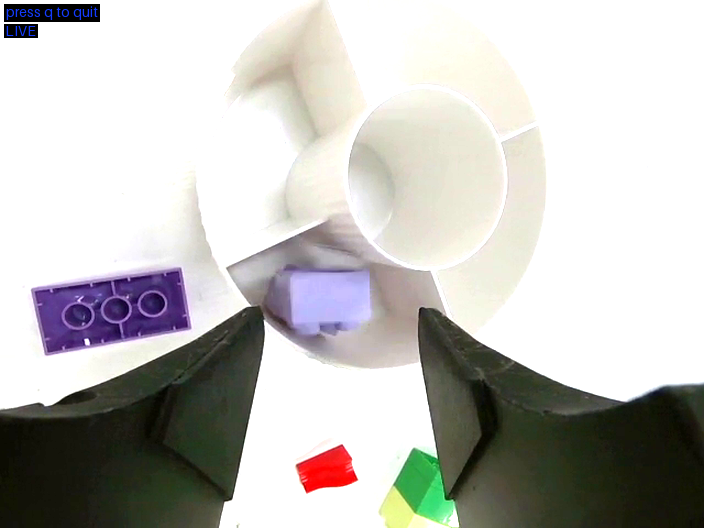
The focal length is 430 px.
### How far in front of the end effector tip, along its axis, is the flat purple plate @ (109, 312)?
0.030 m.

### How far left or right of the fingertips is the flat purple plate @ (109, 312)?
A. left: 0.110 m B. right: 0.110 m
A.

